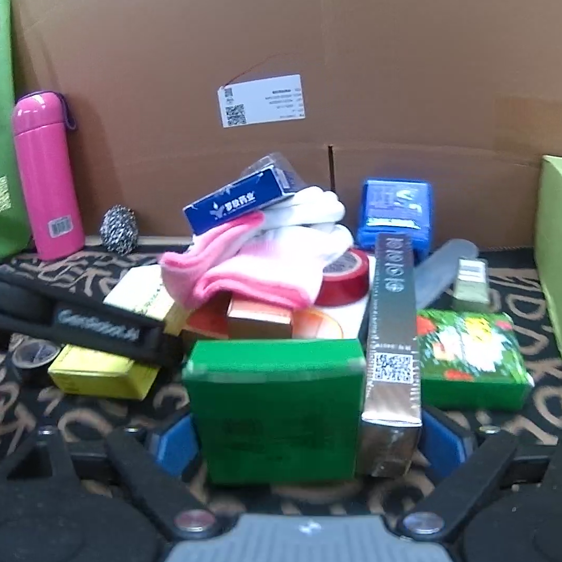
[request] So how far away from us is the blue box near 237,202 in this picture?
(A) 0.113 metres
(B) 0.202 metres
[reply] (B)
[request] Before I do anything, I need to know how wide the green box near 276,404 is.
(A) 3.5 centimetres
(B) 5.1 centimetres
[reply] (B)
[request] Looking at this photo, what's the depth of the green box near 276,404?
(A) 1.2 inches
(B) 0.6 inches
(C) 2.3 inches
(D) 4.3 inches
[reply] (D)
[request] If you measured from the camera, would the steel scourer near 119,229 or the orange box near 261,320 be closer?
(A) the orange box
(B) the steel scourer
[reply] (A)
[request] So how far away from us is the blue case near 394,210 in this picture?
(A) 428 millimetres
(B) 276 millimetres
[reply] (B)
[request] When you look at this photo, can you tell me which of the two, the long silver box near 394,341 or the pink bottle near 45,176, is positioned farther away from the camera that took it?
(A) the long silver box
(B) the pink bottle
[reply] (B)
